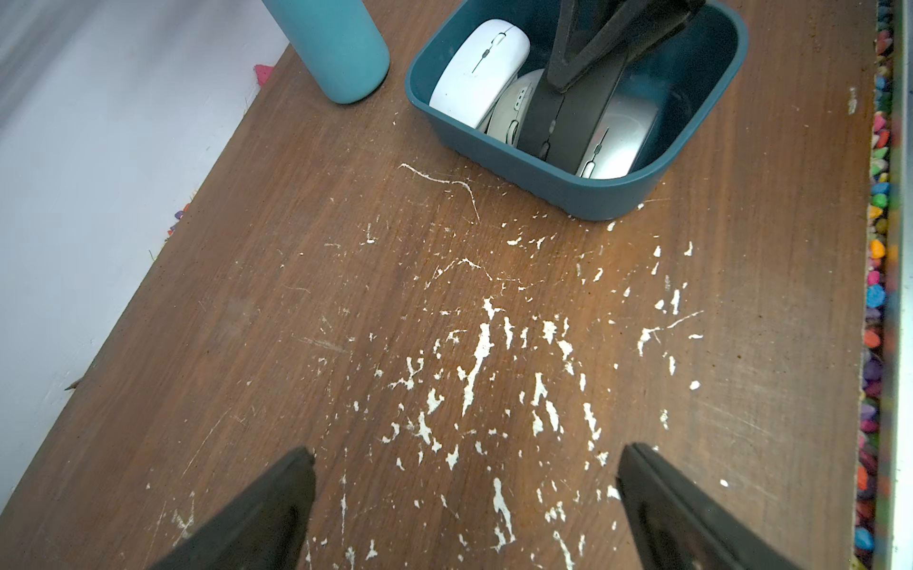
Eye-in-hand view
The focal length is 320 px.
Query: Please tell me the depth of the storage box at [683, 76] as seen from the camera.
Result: 26.4 cm.
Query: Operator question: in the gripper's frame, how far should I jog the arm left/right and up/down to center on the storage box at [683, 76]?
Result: 18.5 cm right and 11.0 cm up.
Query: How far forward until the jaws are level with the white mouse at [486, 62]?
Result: 28.1 cm.
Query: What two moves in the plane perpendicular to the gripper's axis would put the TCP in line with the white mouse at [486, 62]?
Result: 2.5 cm right and 12.2 cm up.
